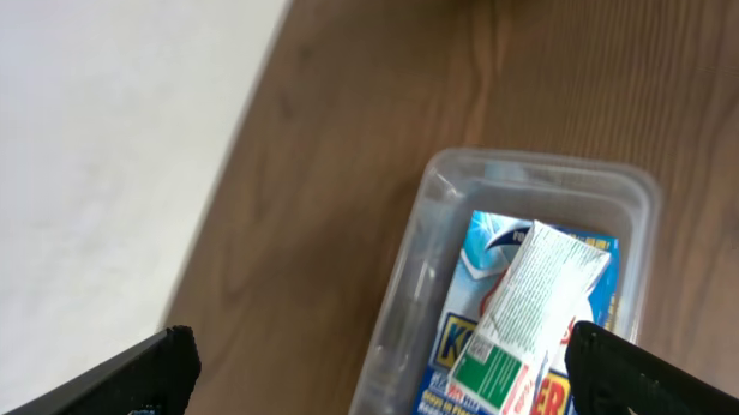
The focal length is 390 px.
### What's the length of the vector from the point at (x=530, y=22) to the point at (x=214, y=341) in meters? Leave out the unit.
0.484

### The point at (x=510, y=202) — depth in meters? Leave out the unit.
0.316

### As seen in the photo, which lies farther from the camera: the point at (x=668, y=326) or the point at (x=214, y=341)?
point at (x=214, y=341)

